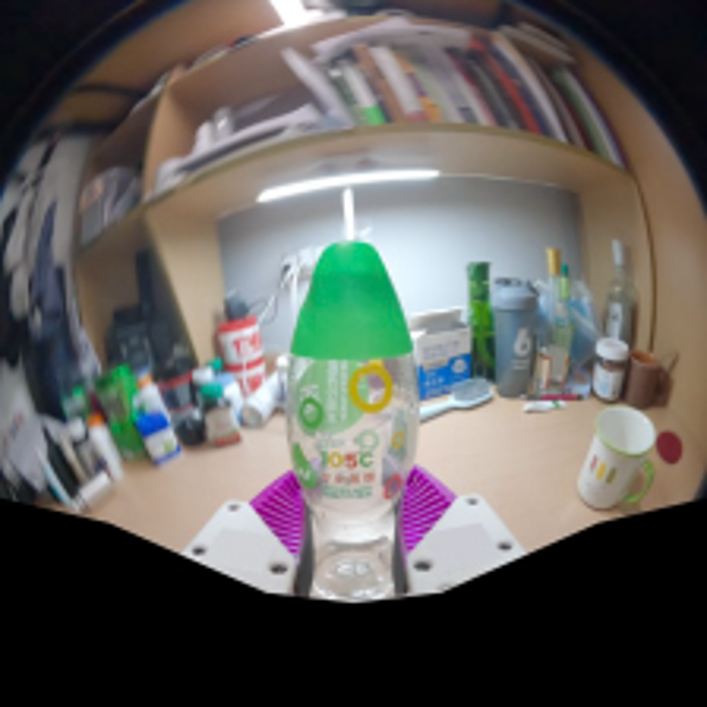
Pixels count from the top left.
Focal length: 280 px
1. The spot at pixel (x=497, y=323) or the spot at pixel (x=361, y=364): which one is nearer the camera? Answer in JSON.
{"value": "spot at pixel (x=361, y=364)"}
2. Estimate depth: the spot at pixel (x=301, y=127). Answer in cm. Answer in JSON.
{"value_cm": 22.7}
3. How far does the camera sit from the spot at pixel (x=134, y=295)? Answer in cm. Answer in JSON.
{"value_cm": 66.6}
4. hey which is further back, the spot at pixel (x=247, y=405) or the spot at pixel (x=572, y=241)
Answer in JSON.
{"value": "spot at pixel (x=572, y=241)"}
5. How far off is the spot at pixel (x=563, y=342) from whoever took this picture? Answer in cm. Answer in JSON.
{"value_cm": 45.0}
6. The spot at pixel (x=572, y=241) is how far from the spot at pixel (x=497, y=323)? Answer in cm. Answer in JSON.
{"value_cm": 51.9}
